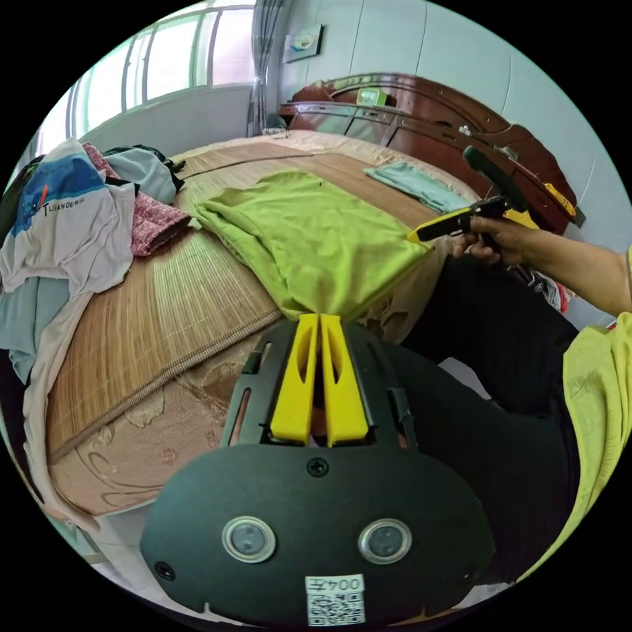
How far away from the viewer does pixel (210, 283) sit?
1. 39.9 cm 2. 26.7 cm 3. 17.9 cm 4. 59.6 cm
2.
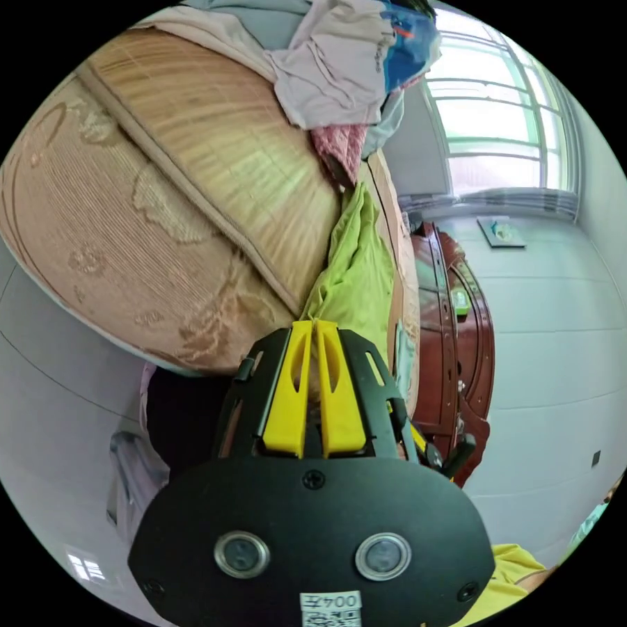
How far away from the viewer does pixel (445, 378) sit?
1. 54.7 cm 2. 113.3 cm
2.
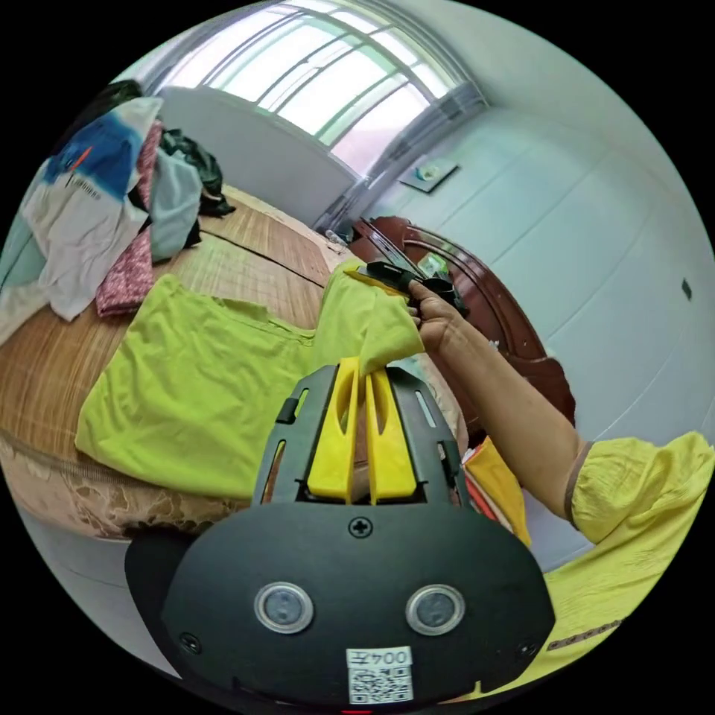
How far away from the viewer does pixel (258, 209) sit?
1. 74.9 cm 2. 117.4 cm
2.
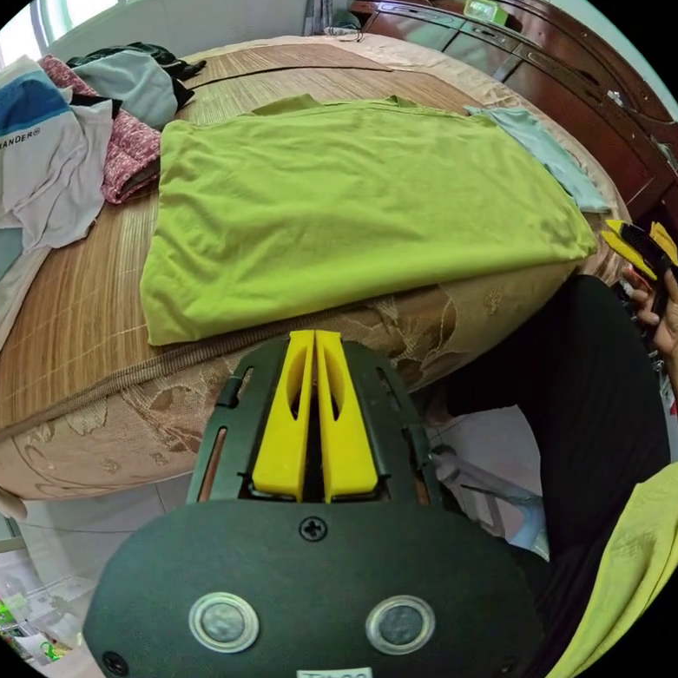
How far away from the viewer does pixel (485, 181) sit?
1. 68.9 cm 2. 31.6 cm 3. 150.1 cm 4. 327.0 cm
2.
